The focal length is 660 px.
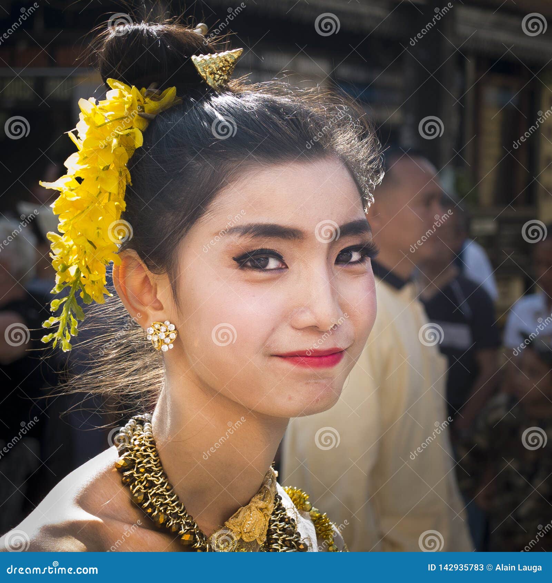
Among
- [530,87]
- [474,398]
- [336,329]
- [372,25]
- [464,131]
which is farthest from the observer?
[530,87]

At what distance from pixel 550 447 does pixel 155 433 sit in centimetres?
222

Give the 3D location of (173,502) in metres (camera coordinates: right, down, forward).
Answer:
(-0.20, 0.41, 1.27)

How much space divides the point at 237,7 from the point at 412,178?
59.0 inches

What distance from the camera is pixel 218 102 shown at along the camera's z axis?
4.36 ft

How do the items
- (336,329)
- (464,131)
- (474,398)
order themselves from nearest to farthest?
(336,329) < (474,398) < (464,131)

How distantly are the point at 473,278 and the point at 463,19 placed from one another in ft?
7.98

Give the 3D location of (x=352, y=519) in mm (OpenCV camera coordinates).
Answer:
(250, 750, 2176)

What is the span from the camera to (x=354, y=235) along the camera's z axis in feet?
4.25

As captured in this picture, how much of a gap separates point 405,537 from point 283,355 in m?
1.46

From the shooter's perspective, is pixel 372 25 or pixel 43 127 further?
pixel 372 25

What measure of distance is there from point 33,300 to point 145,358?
3.62 ft

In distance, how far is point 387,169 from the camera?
2.93 metres

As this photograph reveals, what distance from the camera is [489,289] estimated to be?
13.3 feet

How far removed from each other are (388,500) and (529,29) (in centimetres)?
508

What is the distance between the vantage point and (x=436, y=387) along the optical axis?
8.59 feet

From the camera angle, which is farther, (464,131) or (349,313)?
(464,131)

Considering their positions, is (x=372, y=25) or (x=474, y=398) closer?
(x=474, y=398)

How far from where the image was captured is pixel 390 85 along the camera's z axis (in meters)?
5.34

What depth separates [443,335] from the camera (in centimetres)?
331

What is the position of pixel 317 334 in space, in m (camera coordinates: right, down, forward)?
(0.07, 0.08, 1.20)

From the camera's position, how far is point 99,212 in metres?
1.28

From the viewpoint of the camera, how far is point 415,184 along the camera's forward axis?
289 cm
